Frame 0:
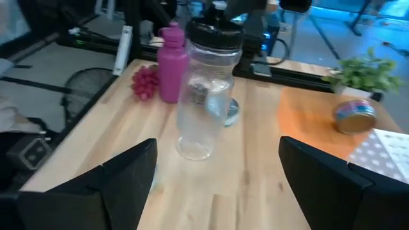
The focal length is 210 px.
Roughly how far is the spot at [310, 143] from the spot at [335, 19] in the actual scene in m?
~4.796 metres
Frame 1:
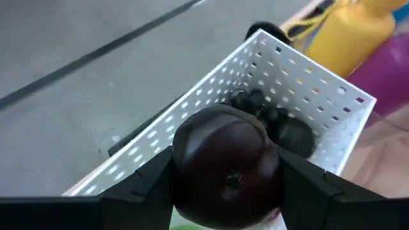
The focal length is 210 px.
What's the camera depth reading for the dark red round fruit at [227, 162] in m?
~0.079 metres
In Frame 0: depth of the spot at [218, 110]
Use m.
~0.282 metres
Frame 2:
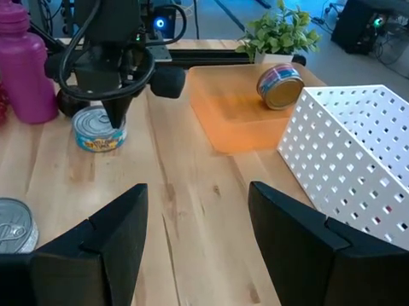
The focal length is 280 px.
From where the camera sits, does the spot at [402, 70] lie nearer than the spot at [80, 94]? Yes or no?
no
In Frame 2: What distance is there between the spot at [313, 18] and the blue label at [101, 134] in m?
~4.345 metres
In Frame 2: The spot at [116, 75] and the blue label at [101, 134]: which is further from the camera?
the blue label at [101, 134]
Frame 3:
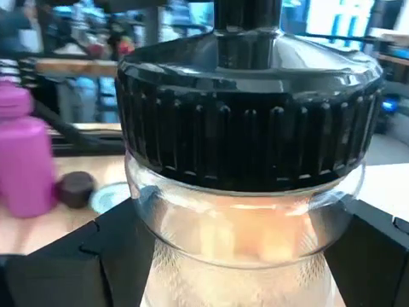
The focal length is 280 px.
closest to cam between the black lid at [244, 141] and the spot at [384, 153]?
the black lid at [244, 141]
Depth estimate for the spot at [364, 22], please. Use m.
~3.569 metres
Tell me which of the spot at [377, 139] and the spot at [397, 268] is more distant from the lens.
the spot at [377, 139]
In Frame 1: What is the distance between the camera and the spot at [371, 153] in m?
~0.311 metres
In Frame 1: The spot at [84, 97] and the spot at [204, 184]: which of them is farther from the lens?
the spot at [84, 97]
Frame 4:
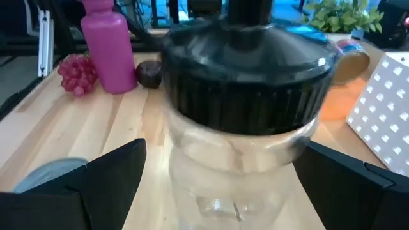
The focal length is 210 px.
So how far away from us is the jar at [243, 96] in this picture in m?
~0.056 metres
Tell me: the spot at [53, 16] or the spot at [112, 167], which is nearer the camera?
the spot at [112, 167]
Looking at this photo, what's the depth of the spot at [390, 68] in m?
~0.265 metres
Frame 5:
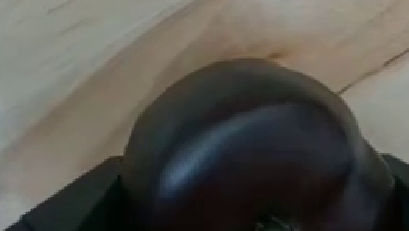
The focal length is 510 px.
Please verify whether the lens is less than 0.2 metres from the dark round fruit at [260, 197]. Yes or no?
yes
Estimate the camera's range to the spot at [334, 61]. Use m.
~0.123 metres
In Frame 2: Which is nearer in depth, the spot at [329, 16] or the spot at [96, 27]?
the spot at [96, 27]
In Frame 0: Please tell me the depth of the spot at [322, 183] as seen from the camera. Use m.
~0.075 metres
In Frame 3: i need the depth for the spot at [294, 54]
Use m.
~0.061 metres
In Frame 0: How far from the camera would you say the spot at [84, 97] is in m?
~1.183 metres
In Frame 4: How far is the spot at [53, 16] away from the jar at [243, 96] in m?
~0.598 metres
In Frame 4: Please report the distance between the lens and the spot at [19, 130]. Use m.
~0.325 metres
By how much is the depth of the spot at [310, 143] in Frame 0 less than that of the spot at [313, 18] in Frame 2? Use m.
3.482 metres
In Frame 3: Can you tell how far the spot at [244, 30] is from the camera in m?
~0.064 metres
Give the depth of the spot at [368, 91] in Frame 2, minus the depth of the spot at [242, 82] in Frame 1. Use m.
0.147 metres
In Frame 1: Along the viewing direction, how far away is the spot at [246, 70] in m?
~0.288 metres
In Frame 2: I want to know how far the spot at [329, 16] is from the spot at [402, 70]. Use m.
~1.522 metres
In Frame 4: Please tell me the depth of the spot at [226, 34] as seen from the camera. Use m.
~0.066 metres
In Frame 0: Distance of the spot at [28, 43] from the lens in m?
~2.206 metres
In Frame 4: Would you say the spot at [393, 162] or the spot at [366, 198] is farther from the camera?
the spot at [393, 162]
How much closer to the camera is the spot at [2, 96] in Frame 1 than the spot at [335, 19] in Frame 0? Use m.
2.925 metres
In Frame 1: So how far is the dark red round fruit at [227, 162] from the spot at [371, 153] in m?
~0.338 metres
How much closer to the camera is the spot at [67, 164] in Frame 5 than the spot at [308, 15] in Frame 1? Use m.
0.301 metres
